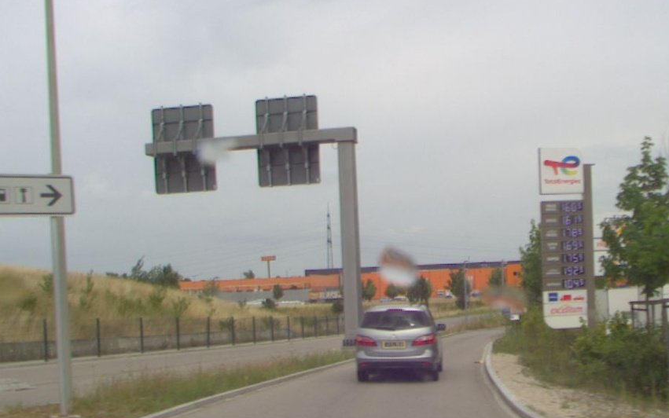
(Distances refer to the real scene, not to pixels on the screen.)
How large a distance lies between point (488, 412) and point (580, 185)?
46.8 feet

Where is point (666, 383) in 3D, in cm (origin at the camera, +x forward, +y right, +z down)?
(1510, 684, 344)

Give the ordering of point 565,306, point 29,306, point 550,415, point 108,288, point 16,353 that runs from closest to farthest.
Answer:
point 550,415, point 565,306, point 16,353, point 29,306, point 108,288

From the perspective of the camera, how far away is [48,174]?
10447 millimetres

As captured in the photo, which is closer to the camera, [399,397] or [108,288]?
[399,397]

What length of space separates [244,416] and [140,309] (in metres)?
42.5

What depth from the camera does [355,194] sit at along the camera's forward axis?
2659cm

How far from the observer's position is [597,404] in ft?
39.2

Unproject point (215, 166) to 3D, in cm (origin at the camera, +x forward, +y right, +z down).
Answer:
(2892, -426, -140)

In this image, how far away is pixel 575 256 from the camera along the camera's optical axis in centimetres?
2312

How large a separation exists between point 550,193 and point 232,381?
1245cm

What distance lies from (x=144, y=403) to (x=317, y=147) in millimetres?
17125

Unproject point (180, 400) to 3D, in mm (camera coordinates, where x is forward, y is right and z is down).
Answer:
(12064, -2398, 2878)

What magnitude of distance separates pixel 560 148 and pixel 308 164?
8897 millimetres

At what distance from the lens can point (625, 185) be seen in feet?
55.9

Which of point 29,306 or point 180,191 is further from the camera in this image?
point 29,306

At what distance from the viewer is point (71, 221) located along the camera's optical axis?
1056 cm

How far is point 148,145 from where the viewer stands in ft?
94.4

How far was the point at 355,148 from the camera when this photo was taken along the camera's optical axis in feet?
88.7

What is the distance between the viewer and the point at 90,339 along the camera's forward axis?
3457 centimetres

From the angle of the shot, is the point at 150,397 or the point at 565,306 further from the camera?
the point at 565,306

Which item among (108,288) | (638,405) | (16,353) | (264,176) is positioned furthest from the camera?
(108,288)

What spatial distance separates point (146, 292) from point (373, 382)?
5018 centimetres
